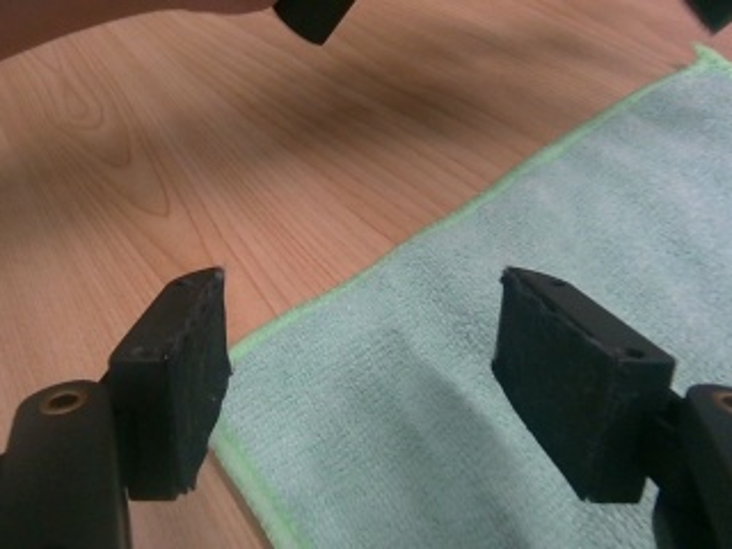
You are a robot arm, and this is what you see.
Prompt: From where the camera stands, is the surface at <115, 332> or the surface at <239, 438> closer? Tell me briefly.
Response: That would be the surface at <239, 438>.

Prompt: From where the camera stands, is the surface at <675, 259> or the surface at <406, 170> closer? Tell me briefly.
Response: That would be the surface at <675, 259>.

Prompt: From where the camera stands, is the surface at <131, 289> or the surface at <522, 328> closer? Tell me briefly.
Response: That would be the surface at <522, 328>.

Prompt: Estimate depth: the surface at <605, 136>. Roughly is fine. Tell me briefly.
Response: Roughly 20 cm from the viewpoint.

